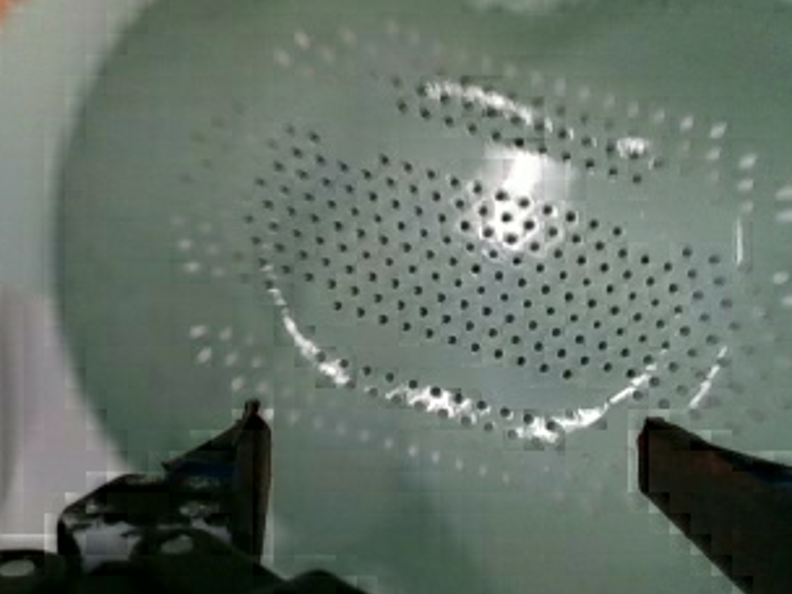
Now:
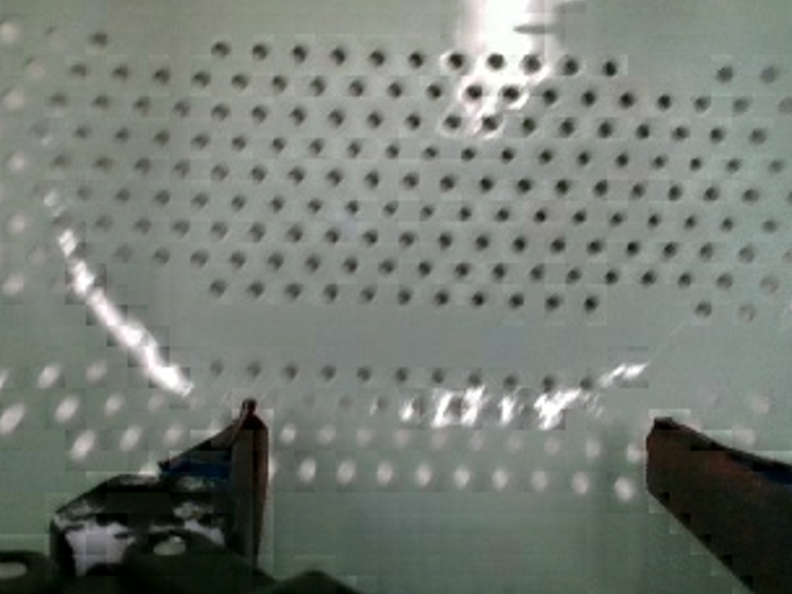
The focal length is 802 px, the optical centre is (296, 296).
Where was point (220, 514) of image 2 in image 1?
on the gripper
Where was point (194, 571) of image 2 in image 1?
on the gripper
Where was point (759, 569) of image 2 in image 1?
on the gripper
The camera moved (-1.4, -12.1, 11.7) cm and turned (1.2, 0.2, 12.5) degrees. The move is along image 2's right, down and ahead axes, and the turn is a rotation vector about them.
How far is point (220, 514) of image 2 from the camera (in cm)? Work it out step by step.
Match in image 1: it moves with the camera, so can't triangulate
Estimated depth ≈ 11.4 cm
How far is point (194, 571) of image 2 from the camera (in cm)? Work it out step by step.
Match in image 1: it moves with the camera, so can't triangulate
Estimated depth ≈ 9.7 cm
